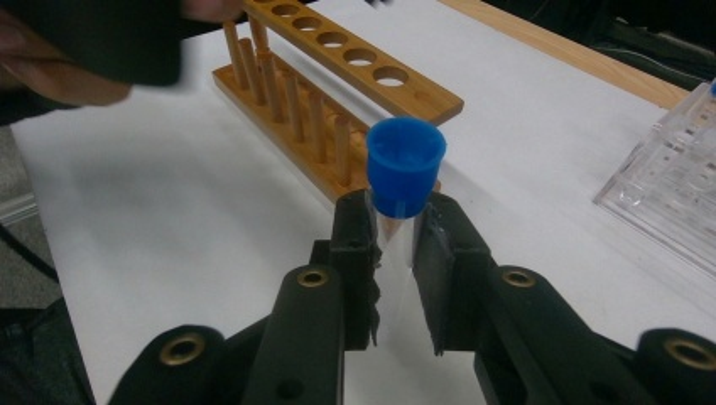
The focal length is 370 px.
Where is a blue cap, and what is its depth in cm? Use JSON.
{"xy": [406, 167], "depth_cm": 6.2}
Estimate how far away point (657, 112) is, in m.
0.355
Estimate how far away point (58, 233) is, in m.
0.252
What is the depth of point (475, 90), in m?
0.374
